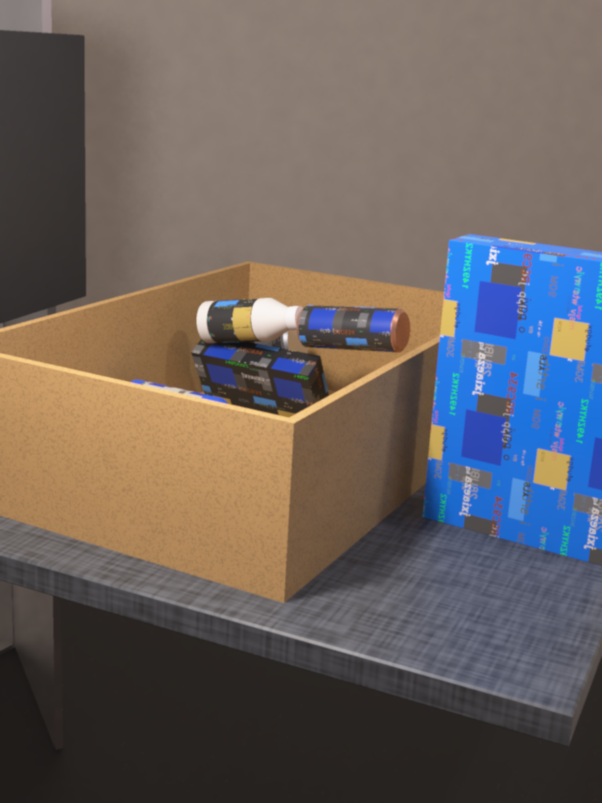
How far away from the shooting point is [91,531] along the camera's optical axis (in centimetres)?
105.6

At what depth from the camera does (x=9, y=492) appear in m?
1.10

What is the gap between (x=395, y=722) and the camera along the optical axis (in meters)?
2.14

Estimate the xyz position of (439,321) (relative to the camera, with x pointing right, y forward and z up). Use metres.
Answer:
(0.187, 1.467, 0.108)

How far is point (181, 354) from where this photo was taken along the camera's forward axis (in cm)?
146.5

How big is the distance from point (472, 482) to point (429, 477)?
0.05 m

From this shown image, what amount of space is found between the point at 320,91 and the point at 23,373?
8.666 ft

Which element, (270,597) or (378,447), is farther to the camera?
(378,447)

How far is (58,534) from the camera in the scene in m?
1.07

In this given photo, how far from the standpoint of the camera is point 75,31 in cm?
329.2

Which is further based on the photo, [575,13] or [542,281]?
[575,13]

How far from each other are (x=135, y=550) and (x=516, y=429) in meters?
0.39

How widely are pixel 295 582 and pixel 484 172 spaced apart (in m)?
2.91

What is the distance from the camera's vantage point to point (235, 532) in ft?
3.19

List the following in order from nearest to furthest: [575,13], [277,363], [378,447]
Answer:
1. [378,447]
2. [277,363]
3. [575,13]

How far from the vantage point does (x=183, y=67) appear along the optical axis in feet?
11.09

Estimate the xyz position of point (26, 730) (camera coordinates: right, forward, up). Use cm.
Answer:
(-51.9, 204.8, -62.2)
